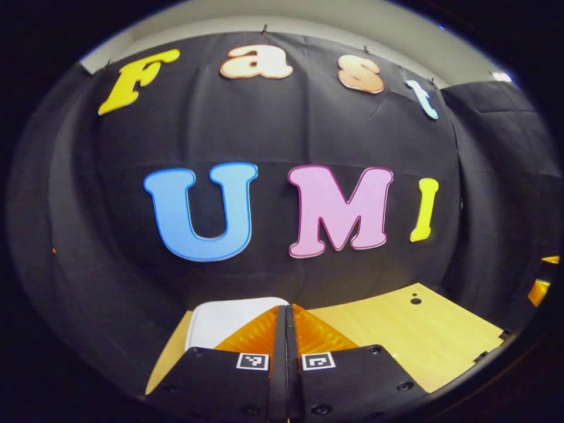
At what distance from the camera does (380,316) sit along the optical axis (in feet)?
1.87

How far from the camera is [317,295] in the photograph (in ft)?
2.10

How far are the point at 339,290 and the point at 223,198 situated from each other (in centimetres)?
56.9

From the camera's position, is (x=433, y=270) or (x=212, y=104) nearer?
(x=212, y=104)

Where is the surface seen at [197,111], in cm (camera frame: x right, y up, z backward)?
(-25.3, 34.2, -44.8)

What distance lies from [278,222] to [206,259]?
26.1cm

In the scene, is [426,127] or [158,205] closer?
[158,205]

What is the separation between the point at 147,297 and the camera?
0.52 meters

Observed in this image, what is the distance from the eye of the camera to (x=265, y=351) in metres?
0.07

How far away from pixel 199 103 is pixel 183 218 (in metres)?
0.40

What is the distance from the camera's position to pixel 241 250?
1.789 feet

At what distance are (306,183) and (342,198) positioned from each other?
12.4 centimetres

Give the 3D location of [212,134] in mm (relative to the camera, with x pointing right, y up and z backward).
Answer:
(-199, 253, -473)

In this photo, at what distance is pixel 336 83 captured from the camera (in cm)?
49.4

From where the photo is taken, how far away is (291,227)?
55.6cm

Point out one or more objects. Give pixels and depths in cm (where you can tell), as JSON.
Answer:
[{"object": "wooden table", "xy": [409, 329], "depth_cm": 44.0}, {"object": "white bin", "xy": [221, 317]}]

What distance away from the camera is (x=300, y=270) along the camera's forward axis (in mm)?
597

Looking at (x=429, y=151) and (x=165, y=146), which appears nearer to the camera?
(x=165, y=146)
